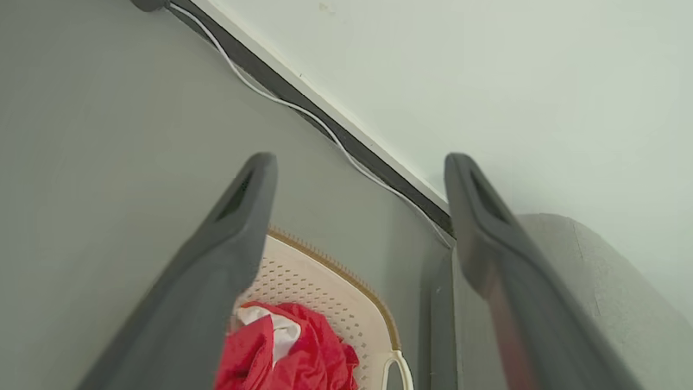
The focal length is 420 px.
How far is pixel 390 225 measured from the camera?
78.3 centimetres

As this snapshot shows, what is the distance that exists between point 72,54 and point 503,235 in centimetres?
55.8

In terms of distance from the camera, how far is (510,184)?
31.29 inches

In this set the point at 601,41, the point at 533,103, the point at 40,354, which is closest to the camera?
the point at 40,354

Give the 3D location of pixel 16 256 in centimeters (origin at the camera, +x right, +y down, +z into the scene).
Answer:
(-30.1, 5.7, 38.4)

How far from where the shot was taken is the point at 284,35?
62.2 cm

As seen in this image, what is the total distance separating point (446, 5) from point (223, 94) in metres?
0.345

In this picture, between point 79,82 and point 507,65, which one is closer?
point 79,82

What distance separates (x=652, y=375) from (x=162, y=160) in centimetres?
62.8

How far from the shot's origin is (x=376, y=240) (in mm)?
740

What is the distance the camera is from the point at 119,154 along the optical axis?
481 millimetres

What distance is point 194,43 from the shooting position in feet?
2.018

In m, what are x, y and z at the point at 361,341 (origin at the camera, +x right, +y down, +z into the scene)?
(0.017, 0.170, 0.517)

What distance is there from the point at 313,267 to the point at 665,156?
0.615m

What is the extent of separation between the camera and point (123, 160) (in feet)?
1.580

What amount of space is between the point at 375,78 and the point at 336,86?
68mm

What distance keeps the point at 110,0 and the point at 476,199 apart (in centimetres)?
62.4

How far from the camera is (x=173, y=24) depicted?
0.599 meters

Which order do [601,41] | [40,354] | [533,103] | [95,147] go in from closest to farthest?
[40,354], [95,147], [601,41], [533,103]

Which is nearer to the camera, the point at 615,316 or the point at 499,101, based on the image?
the point at 615,316

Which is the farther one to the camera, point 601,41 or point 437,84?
point 437,84

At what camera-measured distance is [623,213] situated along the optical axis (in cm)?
80.4

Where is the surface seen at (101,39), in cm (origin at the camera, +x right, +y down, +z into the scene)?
(-31.2, -19.7, 51.1)
